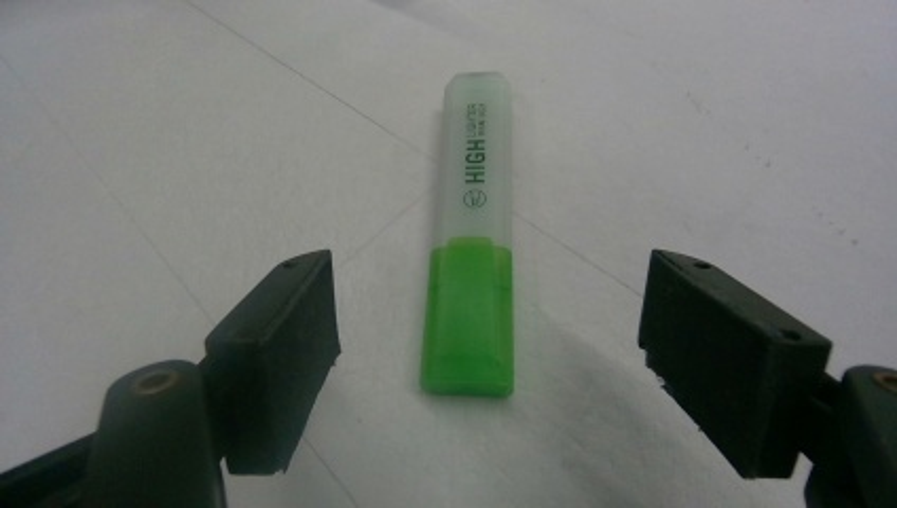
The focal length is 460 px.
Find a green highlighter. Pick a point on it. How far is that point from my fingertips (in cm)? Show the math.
Where the fingertips would meet: at (484, 280), depth ≈ 11.2 cm
Green highlighter: at (468, 333), depth ≈ 11.7 cm
Forward = object depth - fingertip depth = 11.7 - 11.2 = 0.5 cm
Right of the fingertips ≈ -0.4 cm
Down from the fingertips ≈ 1.4 cm
Straight-line distance = sqrt(forward^2 + right^2 + down^2) = sqrt(0.5^2 + (-0.4)^2 + 1.4^2) = 1.5 cm
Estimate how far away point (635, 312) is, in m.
0.132
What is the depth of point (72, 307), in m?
0.151
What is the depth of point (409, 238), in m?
0.153
